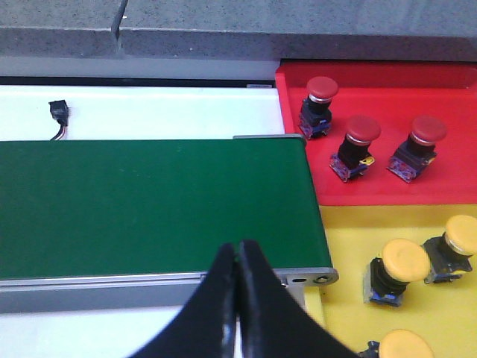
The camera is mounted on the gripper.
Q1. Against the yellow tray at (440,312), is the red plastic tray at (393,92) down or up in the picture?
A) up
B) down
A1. A

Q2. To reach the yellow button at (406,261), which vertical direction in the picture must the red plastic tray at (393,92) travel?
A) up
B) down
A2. B

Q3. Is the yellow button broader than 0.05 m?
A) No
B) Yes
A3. A

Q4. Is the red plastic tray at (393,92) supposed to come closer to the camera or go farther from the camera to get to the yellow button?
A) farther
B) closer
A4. B

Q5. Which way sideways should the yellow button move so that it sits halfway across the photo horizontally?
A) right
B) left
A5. B

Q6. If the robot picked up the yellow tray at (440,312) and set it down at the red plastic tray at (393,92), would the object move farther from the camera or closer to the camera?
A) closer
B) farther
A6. B

